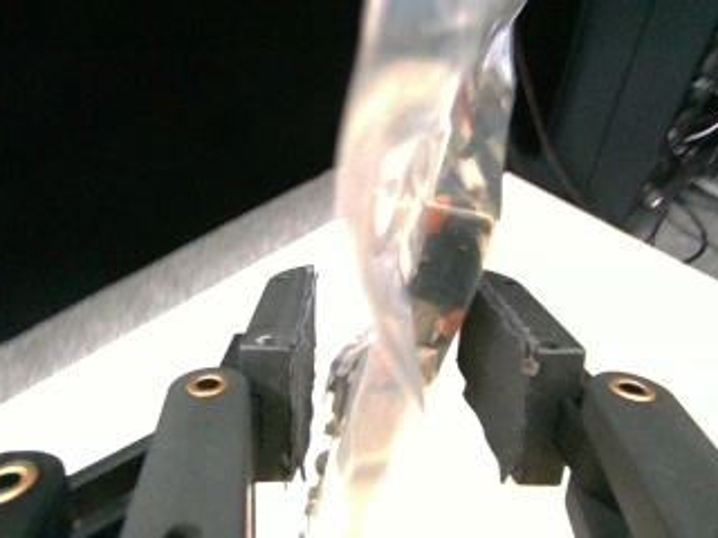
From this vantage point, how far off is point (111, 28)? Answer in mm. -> 642 millimeters
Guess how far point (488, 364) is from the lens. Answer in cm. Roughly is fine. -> 9 centimeters
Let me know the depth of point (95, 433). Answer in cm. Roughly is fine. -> 28 centimeters
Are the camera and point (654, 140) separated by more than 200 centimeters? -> nope
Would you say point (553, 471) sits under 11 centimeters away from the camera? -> yep
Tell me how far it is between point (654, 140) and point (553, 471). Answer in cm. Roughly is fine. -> 122 centimeters
